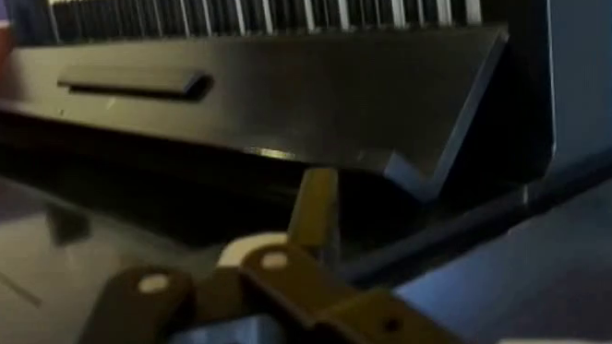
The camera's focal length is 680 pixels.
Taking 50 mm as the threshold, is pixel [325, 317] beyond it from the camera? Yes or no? yes
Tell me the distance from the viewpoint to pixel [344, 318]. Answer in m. Maybe 0.095 m.
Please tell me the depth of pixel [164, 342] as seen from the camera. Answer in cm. I'd estimate 10.4 cm.
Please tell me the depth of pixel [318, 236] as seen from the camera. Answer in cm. The camera is 13.0 cm from pixel [318, 236].
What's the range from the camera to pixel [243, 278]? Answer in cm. Maybe 11.5 cm.
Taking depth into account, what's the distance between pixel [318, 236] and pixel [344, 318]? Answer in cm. My estimate is 3.6 cm.
